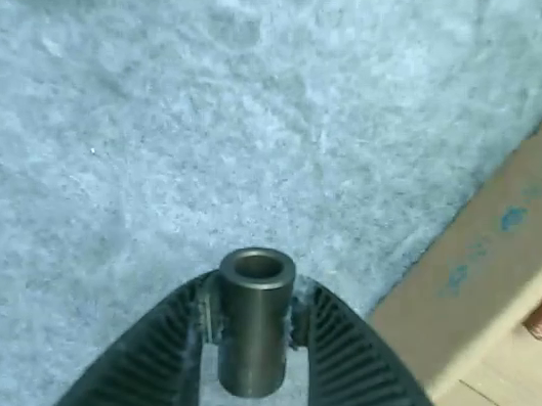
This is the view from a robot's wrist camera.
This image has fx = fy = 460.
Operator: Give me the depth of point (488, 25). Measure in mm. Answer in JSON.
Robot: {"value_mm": 137}
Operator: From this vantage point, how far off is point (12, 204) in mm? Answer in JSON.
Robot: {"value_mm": 156}
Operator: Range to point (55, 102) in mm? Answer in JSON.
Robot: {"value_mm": 145}
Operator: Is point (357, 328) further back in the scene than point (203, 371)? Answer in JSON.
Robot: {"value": false}
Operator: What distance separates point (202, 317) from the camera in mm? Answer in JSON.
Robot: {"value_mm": 112}
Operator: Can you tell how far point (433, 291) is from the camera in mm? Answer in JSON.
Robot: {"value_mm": 142}
